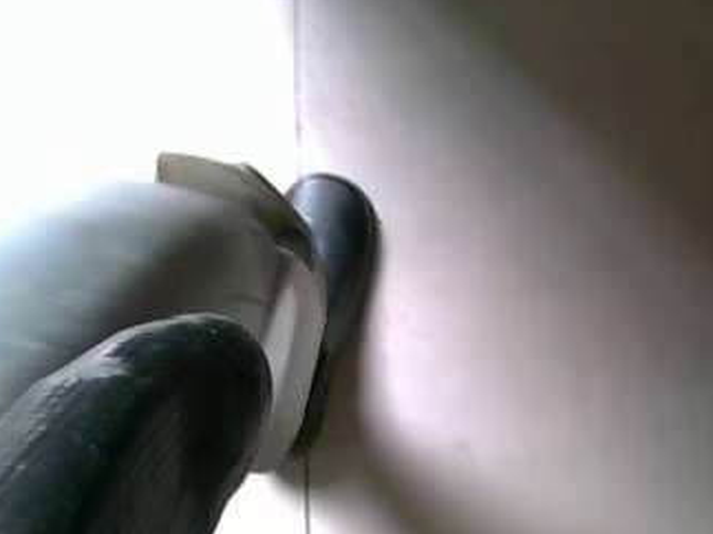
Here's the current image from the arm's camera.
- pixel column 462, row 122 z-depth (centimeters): 62.6
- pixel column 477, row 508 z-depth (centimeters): 64.8
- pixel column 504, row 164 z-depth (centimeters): 62.6
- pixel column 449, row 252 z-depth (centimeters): 63.7
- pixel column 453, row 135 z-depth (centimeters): 62.8
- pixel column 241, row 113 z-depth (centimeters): 64.7
